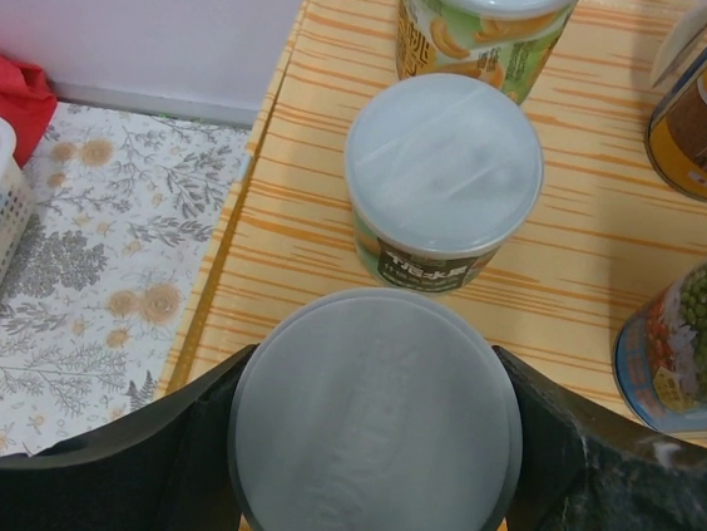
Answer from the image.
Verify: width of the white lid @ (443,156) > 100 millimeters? No.
